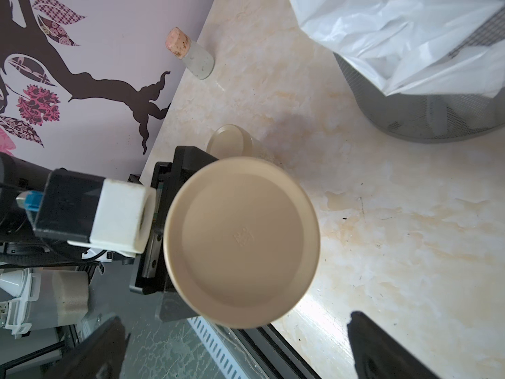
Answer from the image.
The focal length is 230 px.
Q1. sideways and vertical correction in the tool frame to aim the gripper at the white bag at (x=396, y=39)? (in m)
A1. right: 0.090 and up: 0.105

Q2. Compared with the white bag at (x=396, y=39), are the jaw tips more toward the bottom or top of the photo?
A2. bottom

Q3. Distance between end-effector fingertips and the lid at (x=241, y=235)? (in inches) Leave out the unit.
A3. 1.5

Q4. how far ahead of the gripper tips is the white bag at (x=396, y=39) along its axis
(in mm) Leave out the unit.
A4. 93

